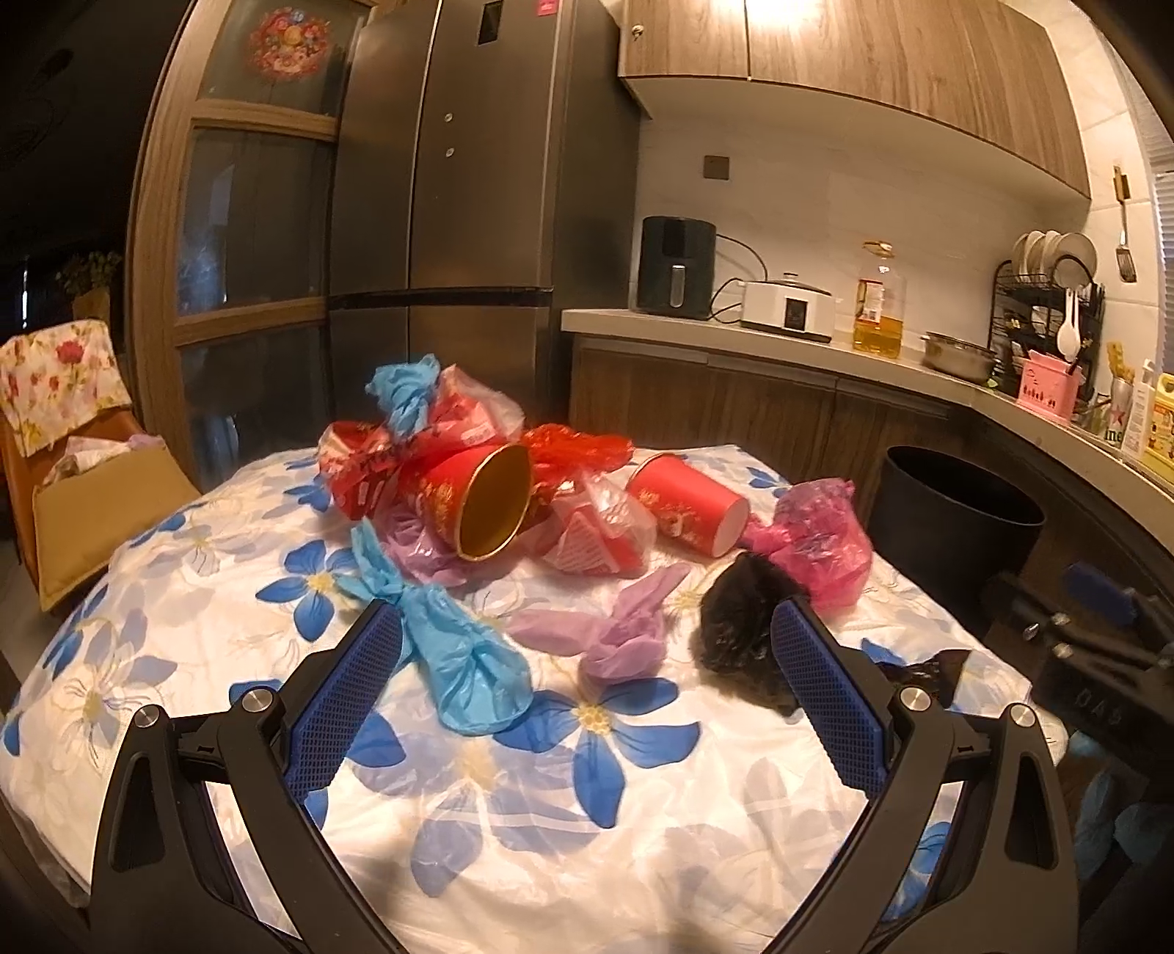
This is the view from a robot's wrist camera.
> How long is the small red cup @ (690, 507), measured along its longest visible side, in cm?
Looks like 10.0 cm.
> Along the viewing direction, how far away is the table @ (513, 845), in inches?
5.4 in from the camera.
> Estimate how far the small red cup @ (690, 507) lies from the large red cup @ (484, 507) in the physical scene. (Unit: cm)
The distance is about 15.1 cm.
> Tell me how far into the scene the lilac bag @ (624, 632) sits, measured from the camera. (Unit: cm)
Depth: 21.5 cm.
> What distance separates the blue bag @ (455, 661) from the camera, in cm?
The depth is 20.0 cm.
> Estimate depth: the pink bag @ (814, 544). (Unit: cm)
Its depth is about 29.7 cm.
